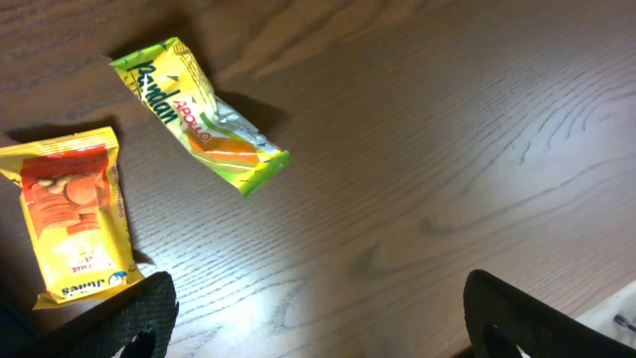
Q1. Which way should I jog the tool to line it up with the packet located at (160,73), left or right?
A1. left

Q2. In gripper-forward terms, how far away is the packet located at (160,73) from the tips?
A2. ~13 cm

Q3. Gripper-frame vertical error to the packet located at (160,73)?
A3. 5 cm up

